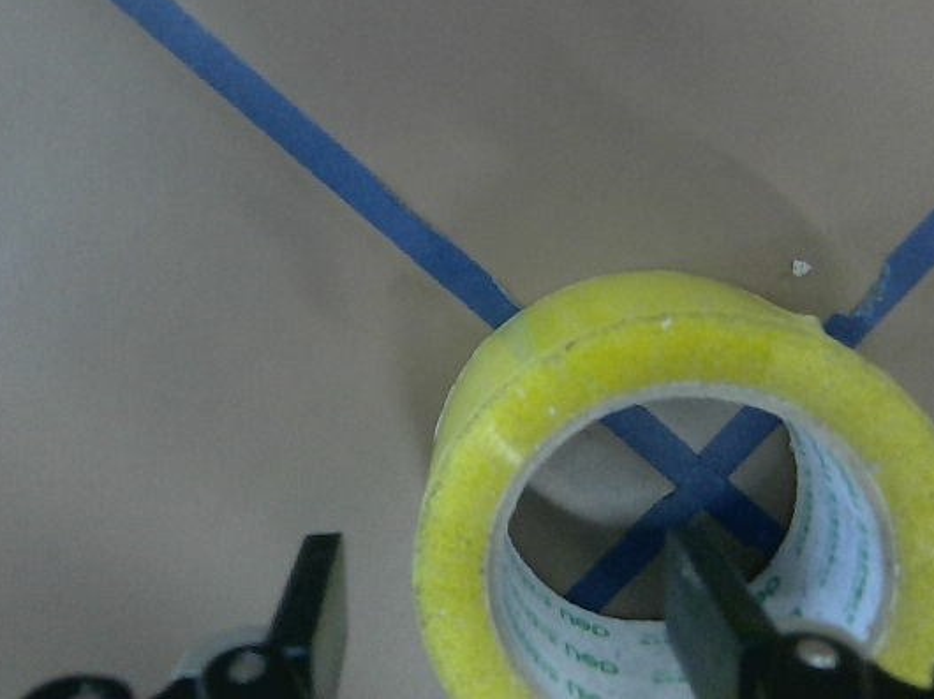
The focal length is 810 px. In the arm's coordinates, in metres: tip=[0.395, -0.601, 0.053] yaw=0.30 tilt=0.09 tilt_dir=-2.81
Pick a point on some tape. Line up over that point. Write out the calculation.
Tape: pixel (874, 562)
Spot straight below the gripper: (504, 565)
Error right in the picture ≈ 0.076 m
Error up in the picture ≈ -0.002 m
Picture right, in the arm's axes = (cos(yaw), sin(yaw)) = (cos(0.30), sin(0.30)) = (0.955, 0.296)
Picture up, in the arm's axes = (-sin(yaw), cos(yaw)) = (-0.296, 0.955)
Move = error right × picture right + error up × picture up = 0.076 × (0.955, 0.296) + (-0.002) × (-0.296, 0.955) = (0.073, 0.021) m
New position = tip + move = (0.395, -0.601) + (0.073, 0.021) = (0.468, -0.580) m
Length of the move = √(0.073² + 0.021²) = 0.076 m
Lined up already (within 0.02 m)? 0.076 ≥ 0.02, so no
